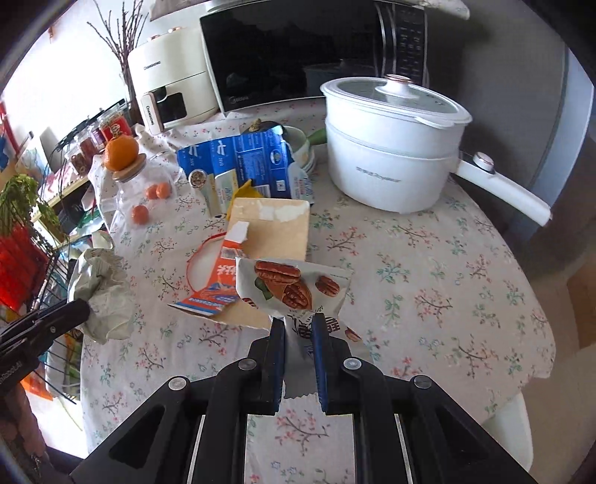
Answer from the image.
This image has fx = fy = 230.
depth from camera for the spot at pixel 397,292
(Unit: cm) 26.8 cm
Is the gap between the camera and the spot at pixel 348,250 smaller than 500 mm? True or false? true
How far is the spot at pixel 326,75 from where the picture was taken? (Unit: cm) 35.3 cm
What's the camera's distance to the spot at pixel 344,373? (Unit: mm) 75 mm
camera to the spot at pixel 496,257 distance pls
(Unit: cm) 27.5 cm
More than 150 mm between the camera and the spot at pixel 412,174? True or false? true
